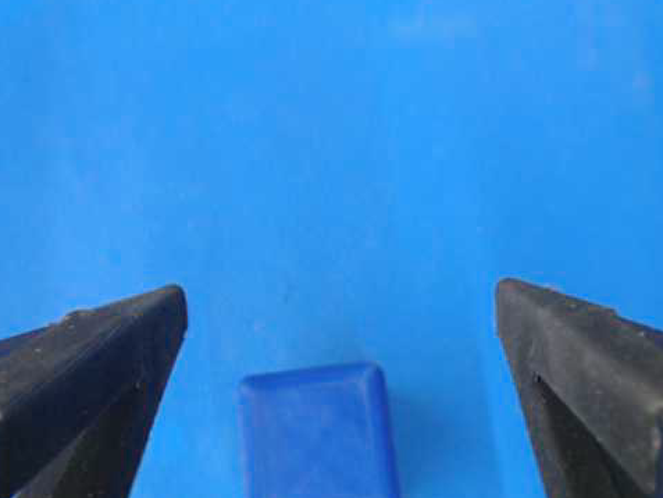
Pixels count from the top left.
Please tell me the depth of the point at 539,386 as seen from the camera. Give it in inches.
Depth: 5.2 in.
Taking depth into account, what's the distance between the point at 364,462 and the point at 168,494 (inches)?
Best guess: 2.7 in.
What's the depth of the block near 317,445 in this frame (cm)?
I'd estimate 22.2 cm.
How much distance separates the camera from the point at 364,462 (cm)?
22.0 cm from the camera.
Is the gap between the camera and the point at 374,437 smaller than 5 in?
No
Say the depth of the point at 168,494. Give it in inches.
Close to 10.2 in.
